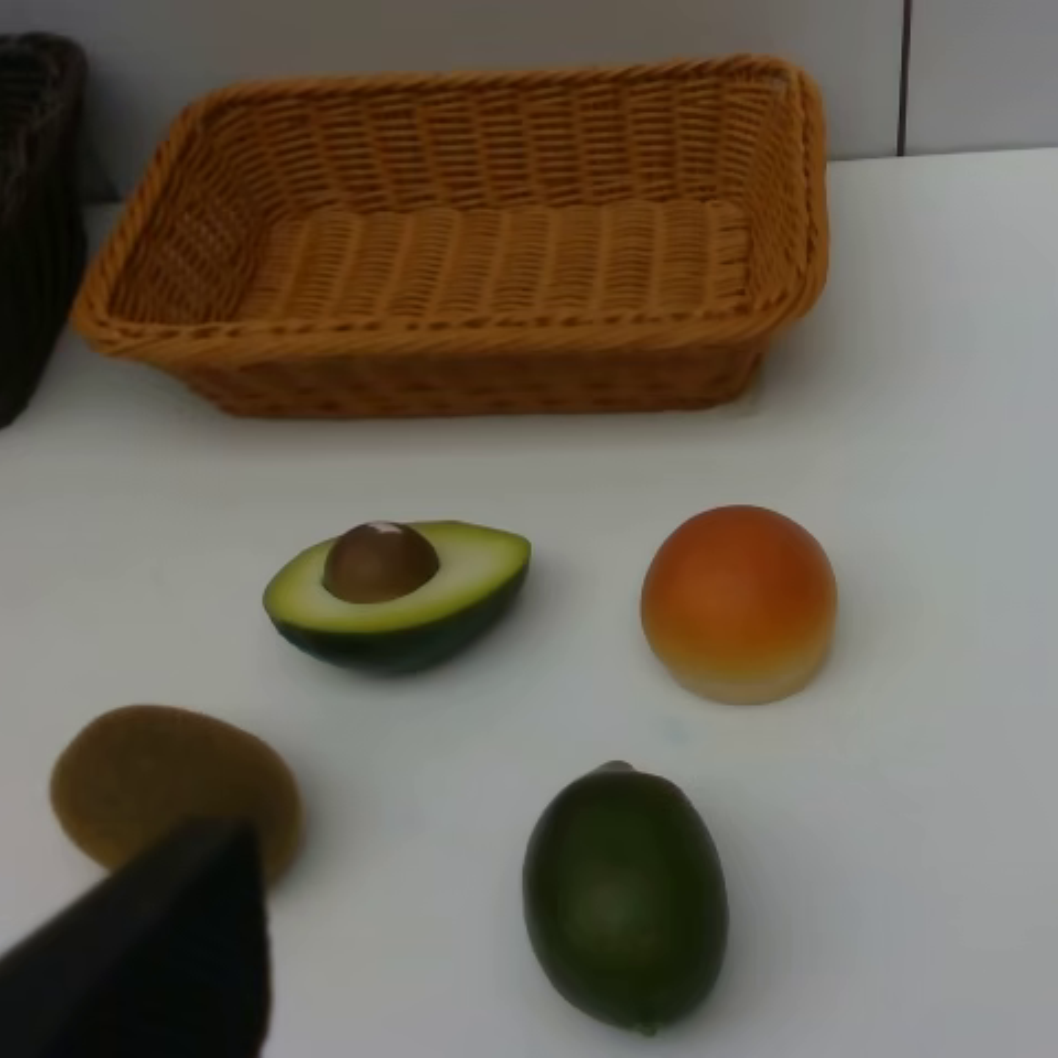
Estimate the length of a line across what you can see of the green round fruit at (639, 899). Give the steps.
True size ≈ 5.4 cm
Edge pixels: (525, 899), (726, 899)
Size in the image = 726 − 525 = 201 px
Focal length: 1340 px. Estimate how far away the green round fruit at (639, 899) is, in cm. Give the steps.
Depth = focal length × true size / size in the image = 1340 × 5.4 / 201 = 36.0 cm
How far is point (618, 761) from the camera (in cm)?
43.4
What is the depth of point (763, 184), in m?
0.629
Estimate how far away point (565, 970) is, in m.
0.351
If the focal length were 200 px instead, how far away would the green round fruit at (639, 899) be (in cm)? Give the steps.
Depth = focal length × true size / size in the image = 200 × 5.4 / 201 = 5.4 cm
